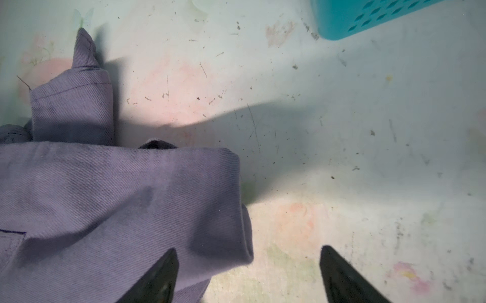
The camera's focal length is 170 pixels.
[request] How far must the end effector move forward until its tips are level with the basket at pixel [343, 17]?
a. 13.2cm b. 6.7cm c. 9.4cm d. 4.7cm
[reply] c
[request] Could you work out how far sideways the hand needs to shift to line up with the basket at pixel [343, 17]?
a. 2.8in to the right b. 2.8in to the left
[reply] a
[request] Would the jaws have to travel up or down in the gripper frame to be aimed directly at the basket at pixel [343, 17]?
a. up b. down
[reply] a
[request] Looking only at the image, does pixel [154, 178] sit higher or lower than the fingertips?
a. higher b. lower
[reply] a
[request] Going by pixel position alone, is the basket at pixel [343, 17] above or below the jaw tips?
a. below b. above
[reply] b
